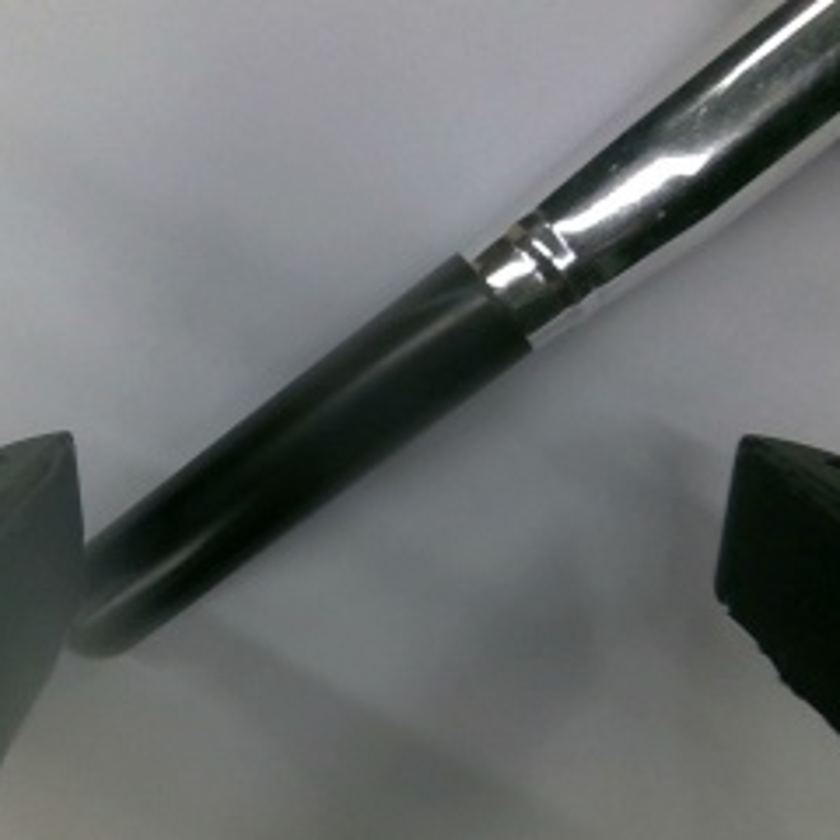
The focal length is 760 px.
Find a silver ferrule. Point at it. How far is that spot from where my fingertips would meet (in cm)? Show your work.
Where the fingertips would meet: pixel (390, 477), depth: about 11.2 cm
Silver ferrule: pixel (792, 82), depth: about 8.8 cm
Forward = object depth - fingertip depth = 8.8 - 11.2 = -2.4 cm
Right of the fingertips: about 4.5 cm
Down from the fingertips: about -4.8 cm
Total distance = sqrt(forward^2 + right^2 + down^2) = sqrt((-2.4)^2 + 4.5^2 + (-4.8)^2) = 7.0 cm
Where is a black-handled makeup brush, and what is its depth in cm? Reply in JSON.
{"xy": [834, 61], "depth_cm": 8.7}
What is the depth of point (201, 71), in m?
0.113
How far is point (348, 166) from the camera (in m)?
0.112
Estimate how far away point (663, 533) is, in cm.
11.5
